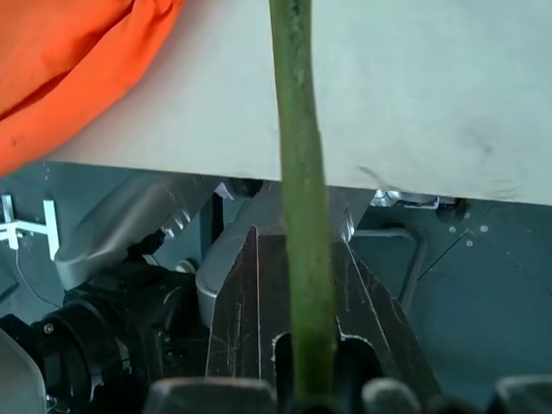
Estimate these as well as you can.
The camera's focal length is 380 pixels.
Distance from point (446, 210) to point (3, 365) in centimeters? Return JSON.
Answer: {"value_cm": 80.3}
Depth estimate for point (158, 36), please. Answer in centimeters. Return JSON.
Answer: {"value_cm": 16.7}
Point (112, 246) or point (446, 210), farther from camera? Return JSON.
Answer: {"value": "point (446, 210)"}
Identify whichever of point (477, 211) and point (373, 51) lies farther from the camera. Return JSON.
Answer: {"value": "point (477, 211)"}
Along the viewing direction, how far away is point (3, 365) in centimeters? Return JSON.
Answer: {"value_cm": 19.9}
Estimate the distance between the camera and point (66, 90). Answer in centimeters. Return JSON.
Answer: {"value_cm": 17.7}
